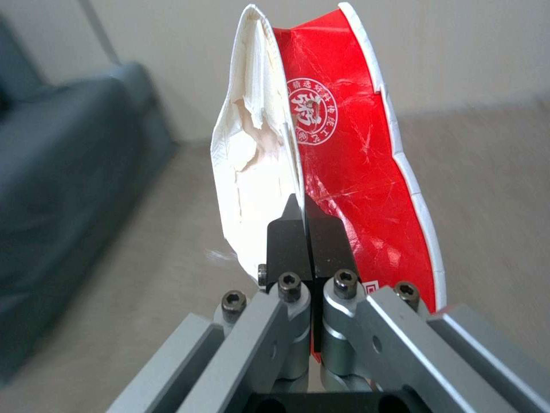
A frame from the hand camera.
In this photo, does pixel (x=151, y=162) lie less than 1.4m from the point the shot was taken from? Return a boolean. true
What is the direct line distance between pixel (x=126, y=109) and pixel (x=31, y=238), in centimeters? 37.3cm
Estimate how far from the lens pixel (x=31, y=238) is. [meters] 0.646m
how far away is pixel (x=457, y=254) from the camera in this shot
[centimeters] 56.0cm
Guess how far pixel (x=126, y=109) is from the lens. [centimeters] 86.5cm
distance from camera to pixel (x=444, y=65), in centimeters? 65.6cm
